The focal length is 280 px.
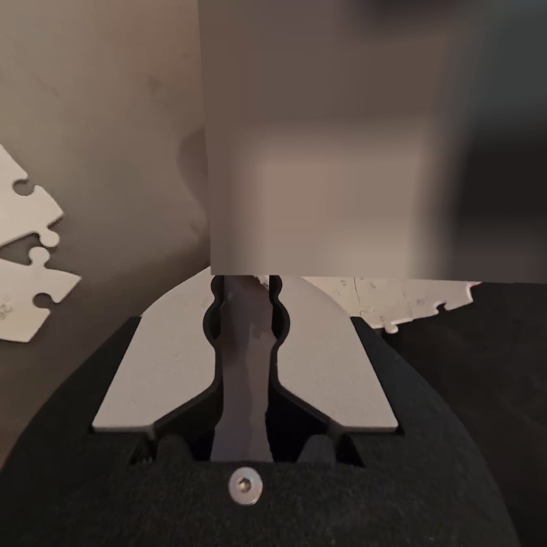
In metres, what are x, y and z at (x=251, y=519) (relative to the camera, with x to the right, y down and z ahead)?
(-0.004, 0.040, 0.042)

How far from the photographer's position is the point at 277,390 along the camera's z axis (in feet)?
0.226

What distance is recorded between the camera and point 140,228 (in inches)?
4.76

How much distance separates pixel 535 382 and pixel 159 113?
0.308m

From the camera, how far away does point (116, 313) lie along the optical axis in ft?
0.363

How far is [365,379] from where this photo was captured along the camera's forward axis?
73mm

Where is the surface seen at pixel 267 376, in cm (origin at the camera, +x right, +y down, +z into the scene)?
(-0.5, 6.5, 17.1)

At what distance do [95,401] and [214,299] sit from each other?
4.8 centimetres

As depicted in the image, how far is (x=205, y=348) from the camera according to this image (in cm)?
7.9

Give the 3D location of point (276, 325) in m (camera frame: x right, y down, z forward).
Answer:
(0.000, 0.020, 0.104)

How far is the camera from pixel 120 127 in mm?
118

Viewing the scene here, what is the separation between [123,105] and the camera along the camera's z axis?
0.119 m

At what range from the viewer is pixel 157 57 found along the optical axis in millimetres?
133

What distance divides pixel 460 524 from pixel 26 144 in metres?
0.154

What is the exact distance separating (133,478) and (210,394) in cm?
2.3

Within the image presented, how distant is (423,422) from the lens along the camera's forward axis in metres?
0.064

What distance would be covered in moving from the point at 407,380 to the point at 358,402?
0.016 m

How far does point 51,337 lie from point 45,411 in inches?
1.81
